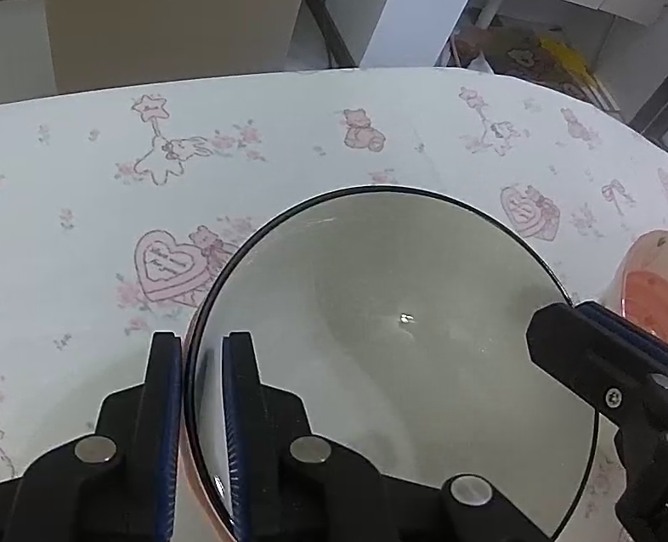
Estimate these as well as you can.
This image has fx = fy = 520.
- Locate a white bowl with one point.
= (405, 362)
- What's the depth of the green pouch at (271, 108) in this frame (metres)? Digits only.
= Green pouch not visible.
